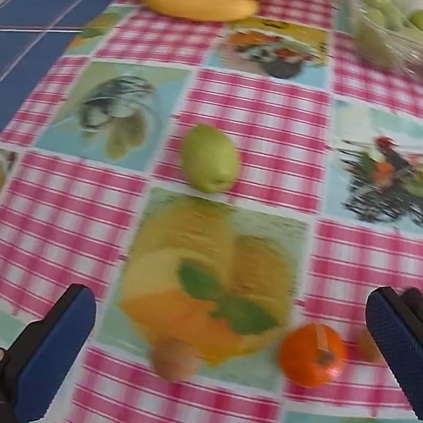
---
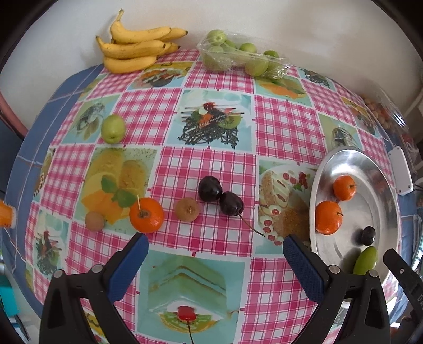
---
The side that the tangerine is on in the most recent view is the left.
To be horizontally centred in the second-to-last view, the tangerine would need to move left.
